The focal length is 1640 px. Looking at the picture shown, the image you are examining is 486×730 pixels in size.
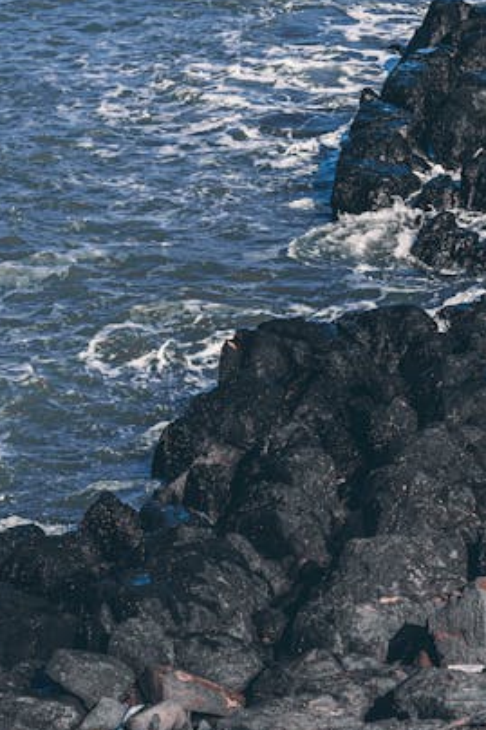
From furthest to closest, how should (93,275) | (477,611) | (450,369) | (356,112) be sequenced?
(356,112) > (93,275) > (450,369) > (477,611)

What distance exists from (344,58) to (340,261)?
11.3m

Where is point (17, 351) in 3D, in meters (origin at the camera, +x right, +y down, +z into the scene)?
(-3.87, -0.24, 28.31)

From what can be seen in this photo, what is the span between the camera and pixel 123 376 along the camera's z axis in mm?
27552

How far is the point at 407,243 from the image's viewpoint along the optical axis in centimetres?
3165

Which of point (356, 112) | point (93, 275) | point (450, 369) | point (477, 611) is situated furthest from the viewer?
point (356, 112)

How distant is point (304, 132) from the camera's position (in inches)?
1462

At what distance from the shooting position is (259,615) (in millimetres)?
20438

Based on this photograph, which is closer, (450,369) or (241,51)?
(450,369)

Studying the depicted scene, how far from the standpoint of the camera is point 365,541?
20.6 meters

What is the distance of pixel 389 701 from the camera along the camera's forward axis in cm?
1743

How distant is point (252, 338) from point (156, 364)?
2.46 meters

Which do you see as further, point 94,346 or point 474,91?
point 474,91

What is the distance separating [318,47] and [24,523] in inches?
849

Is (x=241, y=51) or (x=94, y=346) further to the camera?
(x=241, y=51)

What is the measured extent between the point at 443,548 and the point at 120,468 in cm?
644

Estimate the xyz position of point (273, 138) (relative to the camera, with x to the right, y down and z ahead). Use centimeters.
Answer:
(69, -511, 3688)

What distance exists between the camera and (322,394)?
24.7 m

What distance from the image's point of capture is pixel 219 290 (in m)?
30.5

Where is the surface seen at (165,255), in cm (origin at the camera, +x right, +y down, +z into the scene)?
(-150, -211, 3174)

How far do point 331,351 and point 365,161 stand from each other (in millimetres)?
8864

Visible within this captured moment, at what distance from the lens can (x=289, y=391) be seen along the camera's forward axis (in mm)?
25253

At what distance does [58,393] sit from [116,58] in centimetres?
1658
